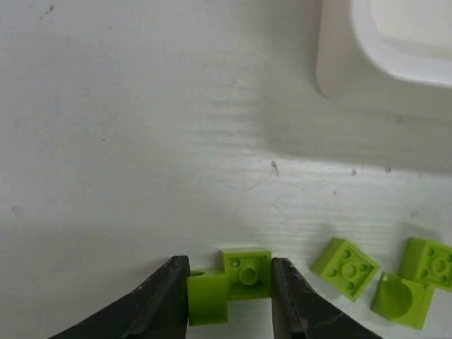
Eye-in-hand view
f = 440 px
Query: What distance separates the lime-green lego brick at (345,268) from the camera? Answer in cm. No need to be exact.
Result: 15
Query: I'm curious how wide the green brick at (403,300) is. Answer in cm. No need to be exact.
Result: 2
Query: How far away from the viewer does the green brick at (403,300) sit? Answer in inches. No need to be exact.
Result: 6
